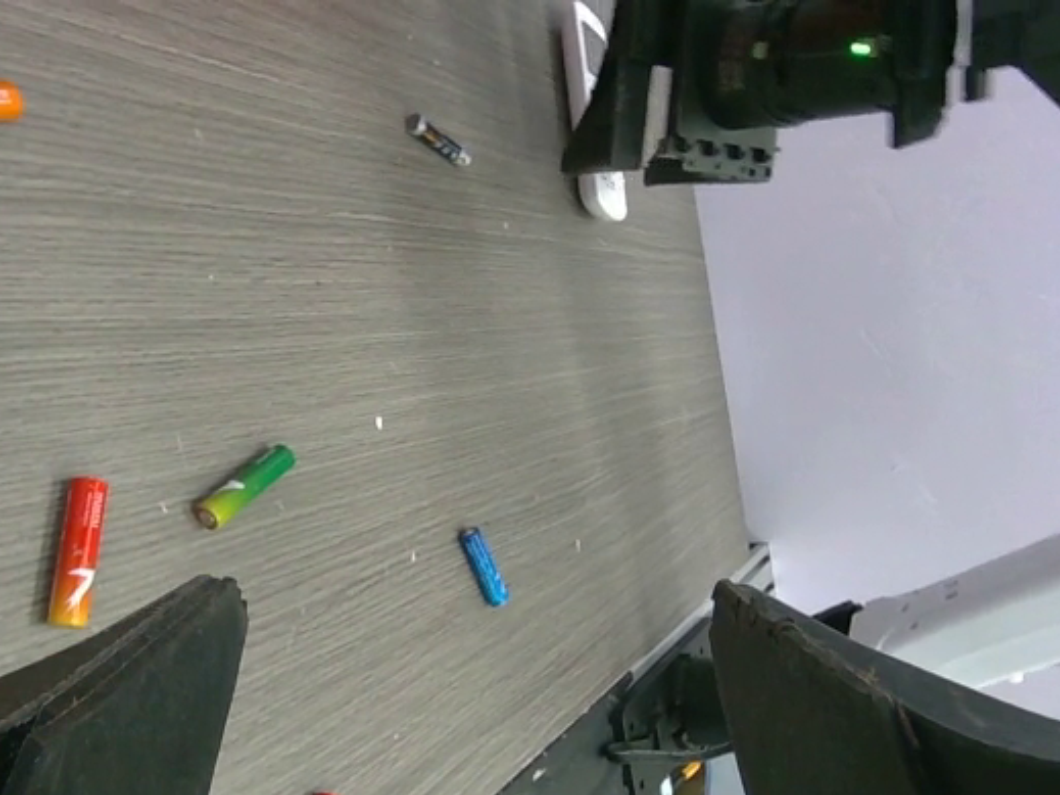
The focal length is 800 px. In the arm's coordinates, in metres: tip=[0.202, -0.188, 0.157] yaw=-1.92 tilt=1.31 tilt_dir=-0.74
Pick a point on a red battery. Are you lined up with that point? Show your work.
Red battery: at (86, 501)
Going straight down, the gripper lands at: (66, 623)
Gap right in the image: about -0.004 m
Gap up in the image: about 0.034 m
Image right, in the arm's axes = (cos(yaw), sin(yaw)) = (cos(-1.92), sin(-1.92)) = (-0.342, -0.940)
Image up, in the arm's axes = (-sin(yaw), cos(yaw)) = (0.940, -0.342)
Move = gap right * image right + gap up * image up = -0.004 * (-0.342, -0.940) + 0.034 * (0.940, -0.342) = (0.033, -0.008) m
Target = tip + move = (0.202, -0.188) + (0.033, -0.008) = (0.235, -0.196) m
Distance to move = sqrt(0.033^2 + (-0.008)^2) = 0.034 m
Lined up (within 0.02 m)? 0.034 >= 0.02, so no
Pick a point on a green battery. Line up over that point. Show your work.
Green battery: at (217, 509)
Going straight down, the gripper lands at: (66, 623)
Gap right in the image: about 0.040 m
Gap up in the image: about 0.039 m
Image right, in the arm's axes = (cos(yaw), sin(yaw)) = (cos(-1.92), sin(-1.92)) = (-0.342, -0.940)
Image up, in the arm's axes = (-sin(yaw), cos(yaw)) = (0.940, -0.342)
Move = gap right * image right + gap up * image up = 0.040 * (-0.342, -0.940) + 0.039 * (0.940, -0.342) = (0.023, -0.051) m
Target = tip + move = (0.202, -0.188) + (0.023, -0.051) = (0.225, -0.239) m
Distance to move = sqrt(0.023^2 + (-0.051)^2) = 0.056 m
Lined up before the move (within 0.02 m)? 0.056 >= 0.02, so no
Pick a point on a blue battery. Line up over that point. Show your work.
Blue battery: at (480, 560)
Going straight down, the gripper lands at: (66, 623)
Gap right in the image: about 0.197 m
Gap up in the image: about 0.041 m
Image right, in the arm's axes = (cos(yaw), sin(yaw)) = (cos(-1.92), sin(-1.92)) = (-0.342, -0.940)
Image up, in the arm's axes = (-sin(yaw), cos(yaw)) = (0.940, -0.342)
Move = gap right * image right + gap up * image up = 0.197 * (-0.342, -0.940) + 0.041 * (0.940, -0.342) = (-0.029, -0.199) m
Target = tip + move = (0.202, -0.188) + (-0.029, -0.199) = (0.173, -0.387) m
Distance to move = sqrt((-0.029)^2 + (-0.199)^2) = 0.201 m
Lined up before the move (within 0.02 m)? 0.201 >= 0.02, so no
